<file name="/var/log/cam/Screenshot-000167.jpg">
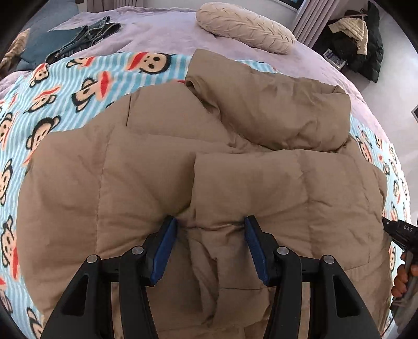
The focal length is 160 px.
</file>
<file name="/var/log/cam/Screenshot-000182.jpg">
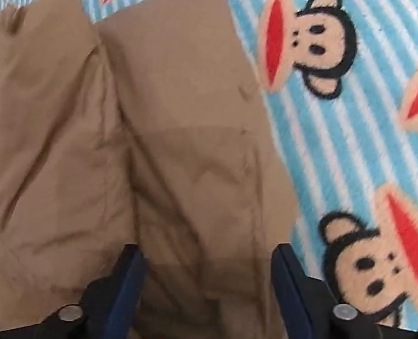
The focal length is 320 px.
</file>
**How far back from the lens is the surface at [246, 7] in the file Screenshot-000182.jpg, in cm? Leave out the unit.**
22.0

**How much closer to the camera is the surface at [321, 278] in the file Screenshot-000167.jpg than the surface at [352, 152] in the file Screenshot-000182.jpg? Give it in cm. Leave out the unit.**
12.0

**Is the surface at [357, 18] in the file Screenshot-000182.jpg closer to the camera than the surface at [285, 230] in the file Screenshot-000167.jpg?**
No.

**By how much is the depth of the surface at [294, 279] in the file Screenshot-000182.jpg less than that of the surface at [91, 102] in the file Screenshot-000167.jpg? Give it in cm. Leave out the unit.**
6.0

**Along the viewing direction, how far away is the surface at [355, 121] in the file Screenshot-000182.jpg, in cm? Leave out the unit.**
17.3

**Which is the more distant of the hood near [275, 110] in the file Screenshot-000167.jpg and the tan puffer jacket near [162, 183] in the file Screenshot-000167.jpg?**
hood

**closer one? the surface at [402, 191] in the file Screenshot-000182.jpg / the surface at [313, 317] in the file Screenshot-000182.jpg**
surface at [313, 317] in the file Screenshot-000182.jpg

